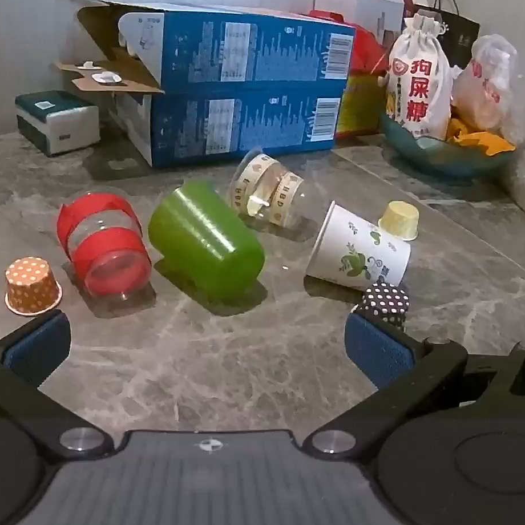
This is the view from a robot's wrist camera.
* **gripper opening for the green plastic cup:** 6.6 cm
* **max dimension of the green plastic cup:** 10.0 cm
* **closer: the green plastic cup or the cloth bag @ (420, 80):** the green plastic cup
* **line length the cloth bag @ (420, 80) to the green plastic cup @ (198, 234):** 44.4 cm
